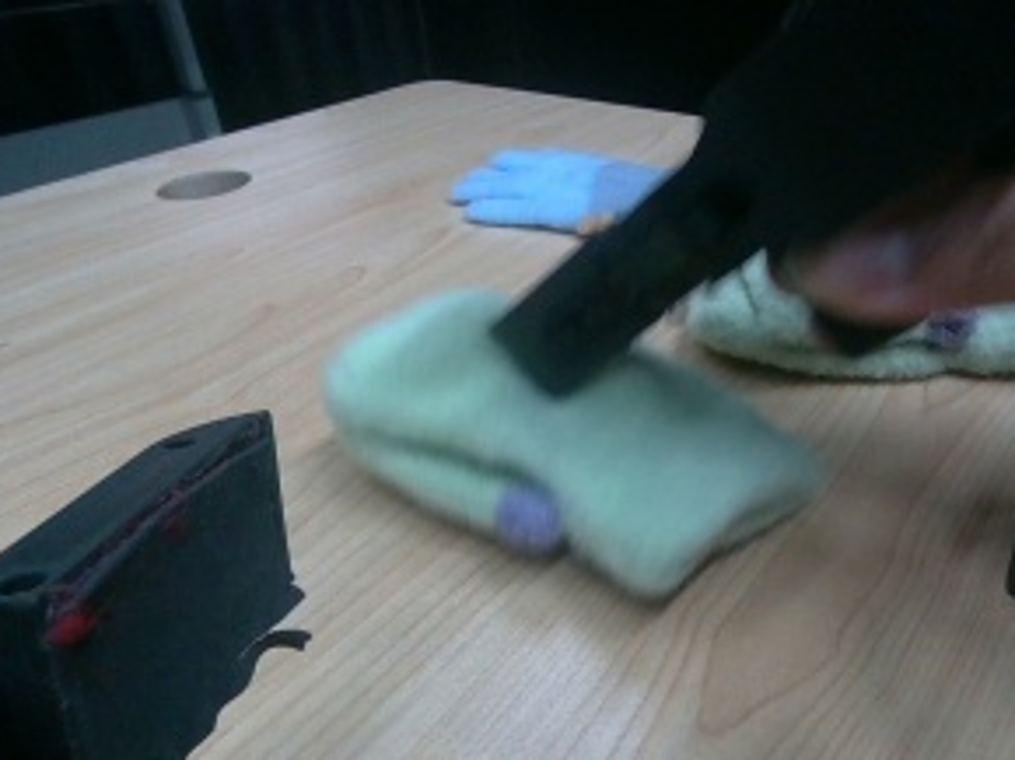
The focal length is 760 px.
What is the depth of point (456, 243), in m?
0.334
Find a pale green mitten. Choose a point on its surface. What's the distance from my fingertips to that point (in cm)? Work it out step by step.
Where the fingertips would meet: pixel (642, 471), depth ≈ 11.4 cm
Pale green mitten: pixel (603, 453), depth ≈ 17.0 cm
Forward = object depth - fingertip depth = 17.0 - 11.4 = 5.6 cm
Right of the fingertips ≈ -0.4 cm
Down from the fingertips ≈ 0.0 cm
Straight-line distance = sqrt(forward^2 + right^2 + down^2) = sqrt(5.6^2 + (-0.4)^2 + 0.0^2) = 5.6 cm
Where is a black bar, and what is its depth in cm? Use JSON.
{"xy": [621, 288], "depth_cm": 14.4}
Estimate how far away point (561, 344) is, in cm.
16.5
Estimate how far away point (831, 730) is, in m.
0.140
